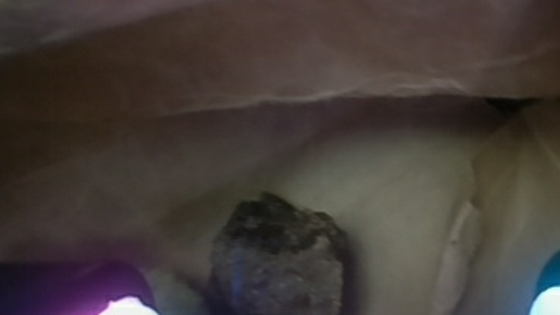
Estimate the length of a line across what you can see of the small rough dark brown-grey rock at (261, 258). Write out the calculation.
Real span ≈ 2.7 cm
Endpoints: (211, 250), (344, 271)
Span in pixels = √((344 - 211)² + (271 - 250)²) = 135 px
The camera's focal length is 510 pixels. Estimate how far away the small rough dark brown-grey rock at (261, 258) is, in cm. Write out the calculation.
Depth = focal length × real span / span in pixels = 510 × 2.7 / 135 = 10.2 cm
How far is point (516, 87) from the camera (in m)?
0.082
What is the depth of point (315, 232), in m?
0.103
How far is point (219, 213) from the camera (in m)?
0.127
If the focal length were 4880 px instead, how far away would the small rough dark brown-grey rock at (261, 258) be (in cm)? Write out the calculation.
Depth = focal length × real span / span in pixels = 4880 × 2.7 / 135 = 97.6 cm
